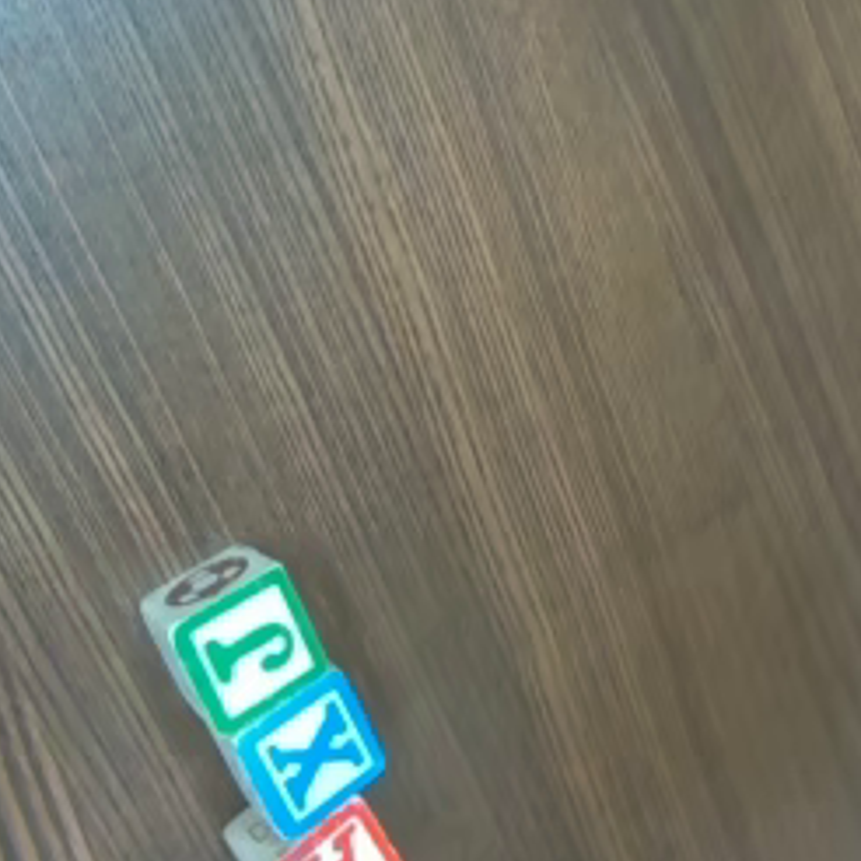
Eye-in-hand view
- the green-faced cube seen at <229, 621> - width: 1.2 in
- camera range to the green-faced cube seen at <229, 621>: 10.1 in
